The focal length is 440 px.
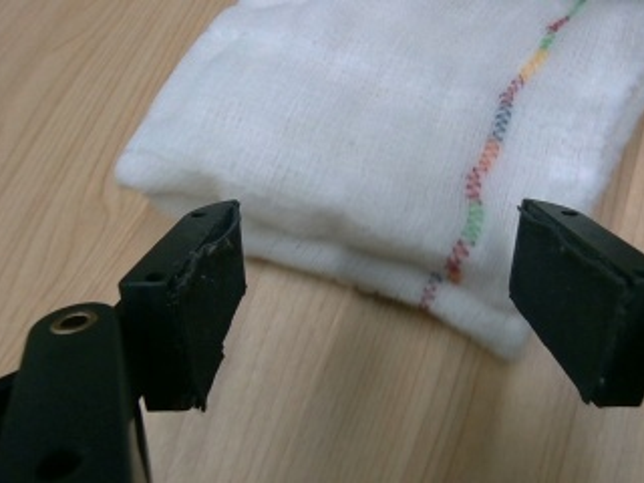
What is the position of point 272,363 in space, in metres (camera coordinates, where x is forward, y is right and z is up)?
(0.132, -0.014, -0.036)

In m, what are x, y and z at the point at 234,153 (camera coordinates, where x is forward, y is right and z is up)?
(0.124, -0.024, 0.024)

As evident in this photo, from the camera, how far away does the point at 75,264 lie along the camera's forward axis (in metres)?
0.163

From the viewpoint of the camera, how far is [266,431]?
125 mm

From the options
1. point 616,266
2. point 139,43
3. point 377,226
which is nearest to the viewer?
point 616,266

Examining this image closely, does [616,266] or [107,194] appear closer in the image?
[616,266]

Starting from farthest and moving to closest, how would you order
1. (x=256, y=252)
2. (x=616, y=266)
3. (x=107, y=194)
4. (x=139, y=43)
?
(x=139, y=43), (x=107, y=194), (x=256, y=252), (x=616, y=266)

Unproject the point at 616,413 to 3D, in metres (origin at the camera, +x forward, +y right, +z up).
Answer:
(0.105, 0.075, -0.044)

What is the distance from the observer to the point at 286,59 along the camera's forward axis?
0.129m

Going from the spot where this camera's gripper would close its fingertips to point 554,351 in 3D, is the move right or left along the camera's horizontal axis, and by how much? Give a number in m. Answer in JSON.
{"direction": "right", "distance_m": 0.029}

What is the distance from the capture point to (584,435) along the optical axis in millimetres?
106

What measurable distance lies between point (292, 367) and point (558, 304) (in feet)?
0.252

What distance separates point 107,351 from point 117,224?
11.2 cm

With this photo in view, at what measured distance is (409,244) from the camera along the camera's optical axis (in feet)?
0.377

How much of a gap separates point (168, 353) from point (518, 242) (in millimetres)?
73

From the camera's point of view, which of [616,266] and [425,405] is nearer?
[616,266]

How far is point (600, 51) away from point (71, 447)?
0.498ft

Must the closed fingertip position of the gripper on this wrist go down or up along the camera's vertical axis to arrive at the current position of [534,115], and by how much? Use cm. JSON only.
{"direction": "up", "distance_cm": 3.8}

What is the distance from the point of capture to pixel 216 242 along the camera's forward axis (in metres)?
0.087

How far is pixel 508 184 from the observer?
0.114 meters

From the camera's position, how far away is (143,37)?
201 mm

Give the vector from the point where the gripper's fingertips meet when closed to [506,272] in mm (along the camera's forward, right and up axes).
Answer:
(0, 31, -6)

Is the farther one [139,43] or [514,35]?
[139,43]

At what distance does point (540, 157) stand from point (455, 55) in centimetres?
4.1

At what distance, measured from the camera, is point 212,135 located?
0.414 ft

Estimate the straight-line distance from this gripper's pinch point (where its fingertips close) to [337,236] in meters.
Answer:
0.020

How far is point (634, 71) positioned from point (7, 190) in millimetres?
228
